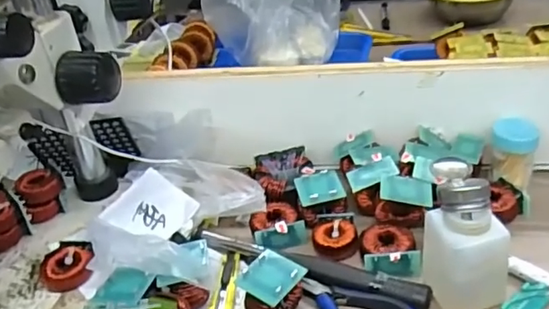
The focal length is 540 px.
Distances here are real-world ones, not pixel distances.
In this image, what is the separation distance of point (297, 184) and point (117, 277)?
0.636 feet

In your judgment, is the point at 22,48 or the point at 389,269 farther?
the point at 389,269

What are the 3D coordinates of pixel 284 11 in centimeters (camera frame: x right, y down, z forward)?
(1.5, -21.4, 79.3)

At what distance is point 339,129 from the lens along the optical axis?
2.007ft

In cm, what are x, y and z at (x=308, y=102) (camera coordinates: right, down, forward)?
(3.8, -5.9, 60.4)

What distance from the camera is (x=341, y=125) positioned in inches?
23.96

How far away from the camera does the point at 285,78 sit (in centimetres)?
59.1

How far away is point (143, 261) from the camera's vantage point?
0.46 metres

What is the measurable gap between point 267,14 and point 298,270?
1.406ft

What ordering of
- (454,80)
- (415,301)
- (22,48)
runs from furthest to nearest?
1. (454,80)
2. (415,301)
3. (22,48)

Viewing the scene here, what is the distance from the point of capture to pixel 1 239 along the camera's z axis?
548 millimetres

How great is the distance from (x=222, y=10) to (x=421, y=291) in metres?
0.53

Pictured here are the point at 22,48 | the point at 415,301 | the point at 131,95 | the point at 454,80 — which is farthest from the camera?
the point at 131,95

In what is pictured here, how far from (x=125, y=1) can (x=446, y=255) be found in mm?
501

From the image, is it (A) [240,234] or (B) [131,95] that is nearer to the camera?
(A) [240,234]

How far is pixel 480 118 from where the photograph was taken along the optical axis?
0.58 m

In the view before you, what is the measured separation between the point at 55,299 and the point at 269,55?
446mm

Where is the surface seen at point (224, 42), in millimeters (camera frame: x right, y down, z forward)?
(-76, -173, 826)

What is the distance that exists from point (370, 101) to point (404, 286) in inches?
8.44

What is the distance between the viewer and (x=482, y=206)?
16.28 inches

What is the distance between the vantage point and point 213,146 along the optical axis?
650 millimetres

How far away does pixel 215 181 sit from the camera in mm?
572

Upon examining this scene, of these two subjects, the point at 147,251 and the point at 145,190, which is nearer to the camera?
the point at 147,251
